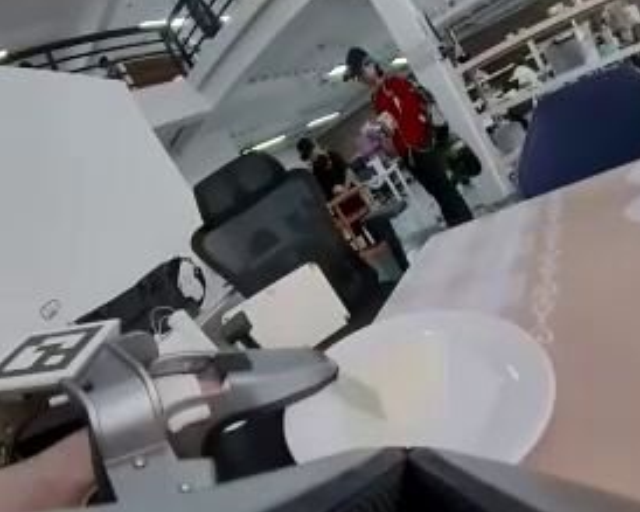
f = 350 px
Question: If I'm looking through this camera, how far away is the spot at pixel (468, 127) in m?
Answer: ~2.47 metres.

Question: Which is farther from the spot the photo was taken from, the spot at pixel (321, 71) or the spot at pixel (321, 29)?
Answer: The spot at pixel (321, 71).

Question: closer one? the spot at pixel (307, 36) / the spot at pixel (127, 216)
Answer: The spot at pixel (127, 216).

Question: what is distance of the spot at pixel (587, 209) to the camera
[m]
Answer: ~0.26 metres.

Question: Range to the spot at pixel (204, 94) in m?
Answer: ~3.85 metres.

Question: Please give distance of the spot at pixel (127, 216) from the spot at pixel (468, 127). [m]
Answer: ~2.33 metres.

